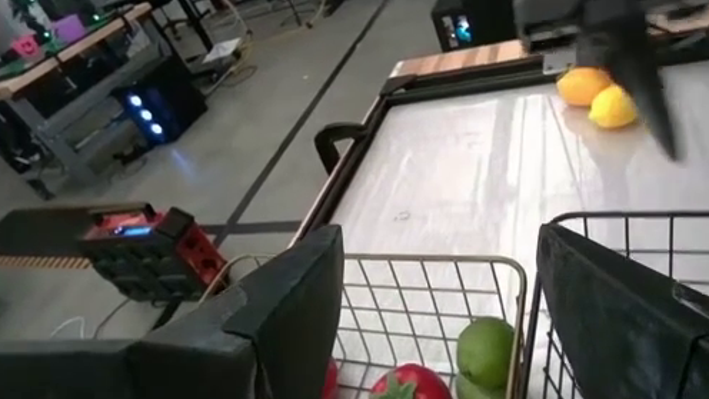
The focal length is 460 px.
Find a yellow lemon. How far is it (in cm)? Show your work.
Pixel: (613, 113)
Opposite edges: (597, 95), (627, 124)
Span in pixels = sqrt((627 - 597)^2 + (124 - 95)^2) = 42 px
True span: about 5.2 cm
Depth = focal length * true span / span in pixels = 460 * 5.2 / 42 = 57.0 cm
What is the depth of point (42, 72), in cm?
282.0
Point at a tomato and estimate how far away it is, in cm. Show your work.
Pixel: (410, 393)
Opposite edges: (372, 391), (449, 391)
Span in pixels = 449 - 372 = 77 px
True span: about 5.8 cm
Depth = focal length * true span / span in pixels = 460 * 5.8 / 77 = 34.6 cm
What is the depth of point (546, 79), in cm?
74.4
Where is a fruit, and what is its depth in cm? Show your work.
Pixel: (486, 336)
Opposite edges: (485, 318), (485, 388)
Span in pixels = 388 - 318 = 70 px
True span: about 4.9 cm
Depth = focal length * true span / span in pixels = 460 * 4.9 / 70 = 32.2 cm
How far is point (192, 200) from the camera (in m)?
2.657
